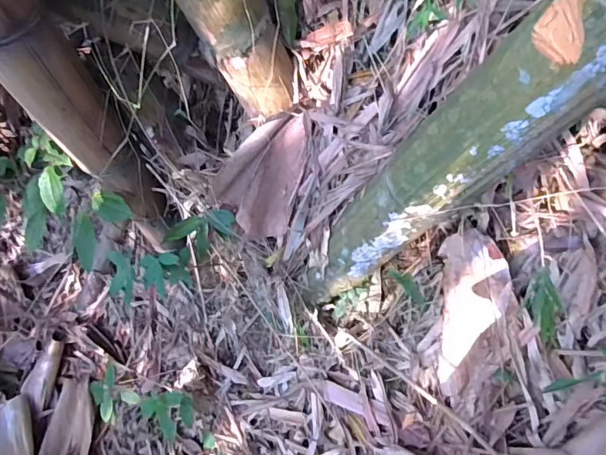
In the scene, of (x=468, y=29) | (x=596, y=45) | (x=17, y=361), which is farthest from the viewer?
(x=17, y=361)

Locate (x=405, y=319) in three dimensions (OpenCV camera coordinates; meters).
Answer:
(0.241, 0.217, 1.086)

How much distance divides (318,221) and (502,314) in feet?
1.367

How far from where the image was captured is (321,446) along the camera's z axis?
1.164 metres

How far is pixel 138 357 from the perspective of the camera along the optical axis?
6.146 feet

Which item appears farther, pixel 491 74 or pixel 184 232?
pixel 184 232

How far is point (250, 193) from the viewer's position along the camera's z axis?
1.006 meters

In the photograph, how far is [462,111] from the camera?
2.038ft

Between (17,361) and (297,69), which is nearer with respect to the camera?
(297,69)

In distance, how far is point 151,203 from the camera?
1.300 m

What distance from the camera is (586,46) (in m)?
0.485

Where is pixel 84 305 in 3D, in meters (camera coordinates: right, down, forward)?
(-1.005, 0.358, 2.104)

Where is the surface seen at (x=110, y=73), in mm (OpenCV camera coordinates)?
(-377, -301, 898)

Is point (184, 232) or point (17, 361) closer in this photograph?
point (184, 232)

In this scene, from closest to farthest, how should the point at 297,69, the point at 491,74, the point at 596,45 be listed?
the point at 596,45, the point at 491,74, the point at 297,69

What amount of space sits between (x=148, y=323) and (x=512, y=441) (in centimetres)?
141.3

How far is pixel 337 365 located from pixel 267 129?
601 millimetres

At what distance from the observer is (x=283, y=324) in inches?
43.91

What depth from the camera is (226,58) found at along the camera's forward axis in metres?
0.925

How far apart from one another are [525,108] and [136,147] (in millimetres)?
771

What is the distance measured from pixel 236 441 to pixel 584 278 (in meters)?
1.072

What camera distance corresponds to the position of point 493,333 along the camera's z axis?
3.141 feet

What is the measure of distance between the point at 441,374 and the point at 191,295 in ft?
2.953
